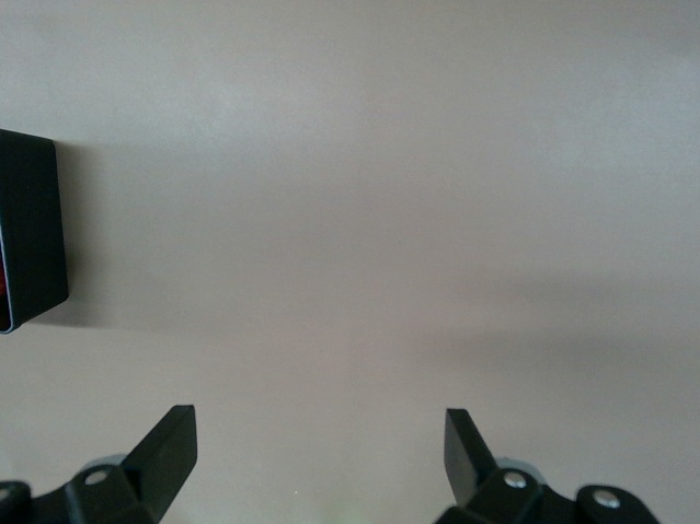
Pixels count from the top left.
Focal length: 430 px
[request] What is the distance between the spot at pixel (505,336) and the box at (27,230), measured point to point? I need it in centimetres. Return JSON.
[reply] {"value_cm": 61.8}
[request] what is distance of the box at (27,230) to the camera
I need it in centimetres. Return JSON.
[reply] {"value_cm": 52.1}
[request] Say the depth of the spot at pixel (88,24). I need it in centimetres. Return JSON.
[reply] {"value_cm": 52.7}
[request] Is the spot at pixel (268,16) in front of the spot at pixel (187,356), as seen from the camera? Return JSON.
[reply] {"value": true}
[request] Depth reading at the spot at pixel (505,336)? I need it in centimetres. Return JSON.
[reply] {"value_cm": 55.4}
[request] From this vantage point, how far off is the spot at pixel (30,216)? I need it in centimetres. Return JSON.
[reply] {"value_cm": 52.4}
